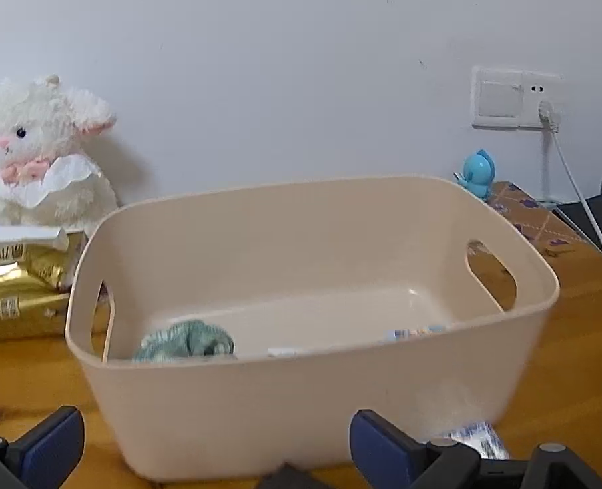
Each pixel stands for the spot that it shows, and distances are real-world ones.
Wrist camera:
distance pixel (122,382) and pixel (138,93)
No need to be exact. Write numbers in words. -> forty-four centimetres
Please compute the straight-line distance between pixel (351,100) and pixel (70,241). No need to be exact. Write numbers in words. -> forty centimetres
Which is nearest the camera out of pixel (351,100) and pixel (478,314)? -> pixel (478,314)
Depth to pixel (122,382), please. No need to be exact. Write numbers in words. -> twenty-three centimetres
For this image, determine the depth of pixel (70,241). No need to be exact. Write numbers in words. -> forty-four centimetres
Of pixel (298,370) and pixel (206,207), which lies nearer to the camera? -> pixel (298,370)
How far away does pixel (138,93) sit from the point where this was shot? No need to be exact. Write numbers in words. -> fifty-seven centimetres
